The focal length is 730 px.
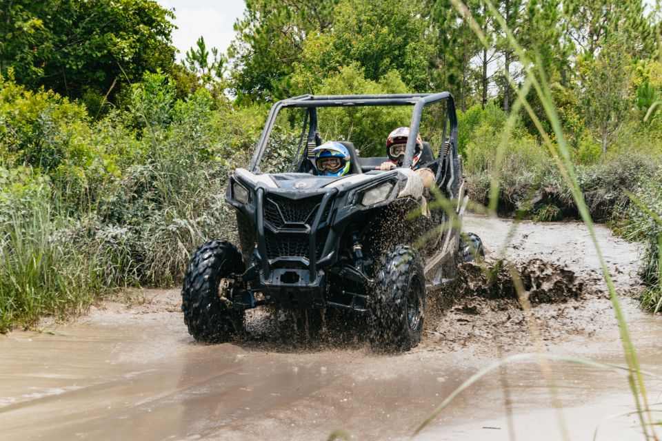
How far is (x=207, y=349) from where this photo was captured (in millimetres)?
5414

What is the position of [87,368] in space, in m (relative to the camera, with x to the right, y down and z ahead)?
(-1.63, 0.99, 4.88)

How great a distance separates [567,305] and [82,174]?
509 cm

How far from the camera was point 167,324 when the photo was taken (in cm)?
638

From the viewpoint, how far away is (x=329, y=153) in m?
6.18

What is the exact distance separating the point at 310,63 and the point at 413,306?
1229 inches

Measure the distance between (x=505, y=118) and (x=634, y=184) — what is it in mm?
11311

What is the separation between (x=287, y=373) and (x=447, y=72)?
28.5 m

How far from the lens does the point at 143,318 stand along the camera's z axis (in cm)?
658

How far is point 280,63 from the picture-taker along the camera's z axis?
43.3 m

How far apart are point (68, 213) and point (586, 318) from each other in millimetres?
5021

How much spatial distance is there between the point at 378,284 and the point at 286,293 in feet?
2.08

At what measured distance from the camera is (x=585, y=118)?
22156 mm

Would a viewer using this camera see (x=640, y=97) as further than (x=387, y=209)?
Yes

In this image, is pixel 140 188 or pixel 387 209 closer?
pixel 387 209

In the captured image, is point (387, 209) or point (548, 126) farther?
point (548, 126)

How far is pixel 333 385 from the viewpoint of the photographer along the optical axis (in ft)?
14.5

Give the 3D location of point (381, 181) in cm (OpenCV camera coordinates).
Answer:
(36, -28, 518)

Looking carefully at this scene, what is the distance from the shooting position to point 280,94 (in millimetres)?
40125

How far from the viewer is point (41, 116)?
7.93 m

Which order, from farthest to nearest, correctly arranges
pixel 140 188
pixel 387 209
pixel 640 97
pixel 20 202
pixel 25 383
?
pixel 640 97, pixel 140 188, pixel 20 202, pixel 387 209, pixel 25 383

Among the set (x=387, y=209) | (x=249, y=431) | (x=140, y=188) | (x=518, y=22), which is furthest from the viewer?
(x=518, y=22)

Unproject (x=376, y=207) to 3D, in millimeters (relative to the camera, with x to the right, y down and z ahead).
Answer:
(314, -94, 5098)
